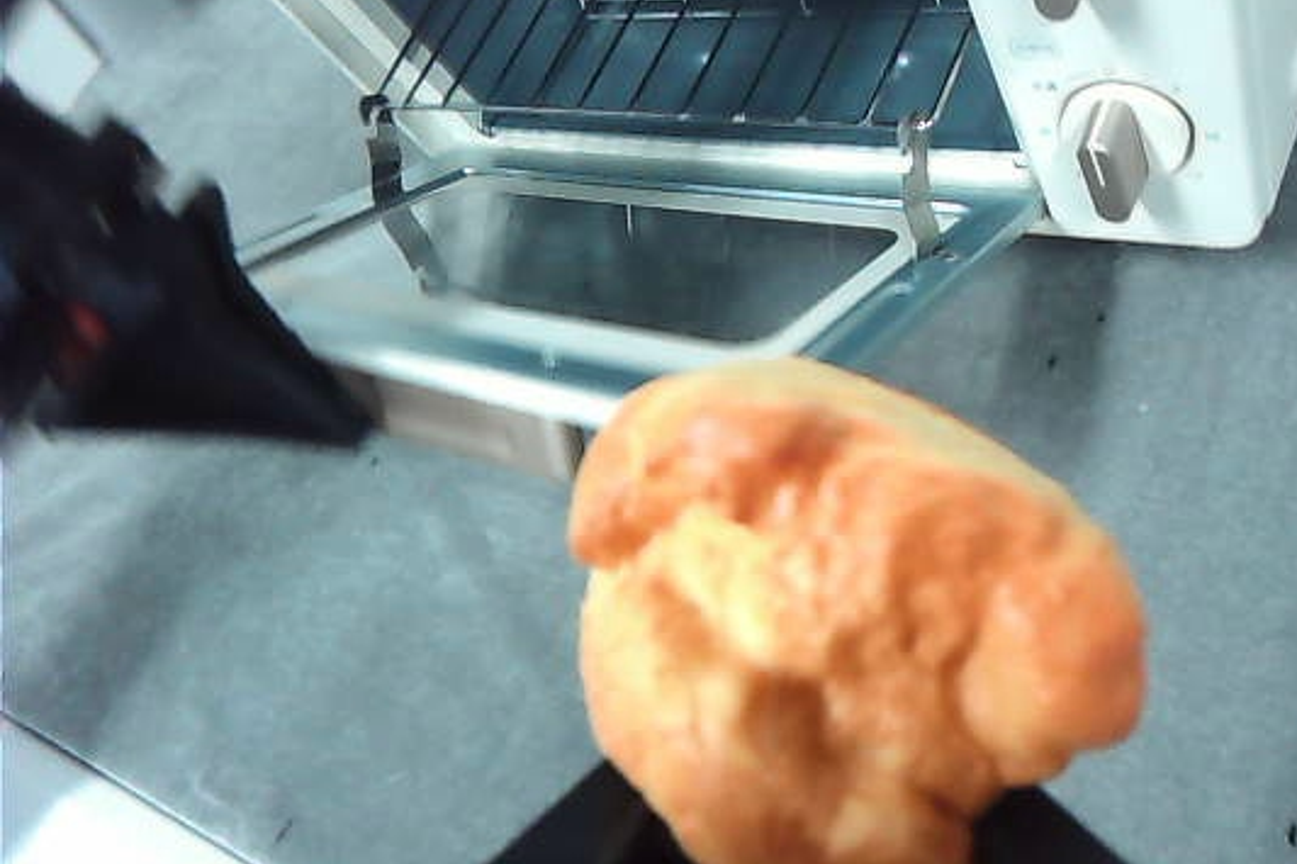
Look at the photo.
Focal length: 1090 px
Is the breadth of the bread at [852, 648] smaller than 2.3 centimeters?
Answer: No
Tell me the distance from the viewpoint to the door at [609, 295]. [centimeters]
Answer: 47.6 centimeters
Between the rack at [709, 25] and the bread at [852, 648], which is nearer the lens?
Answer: The bread
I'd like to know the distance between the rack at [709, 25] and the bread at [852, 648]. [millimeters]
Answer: 465 millimeters
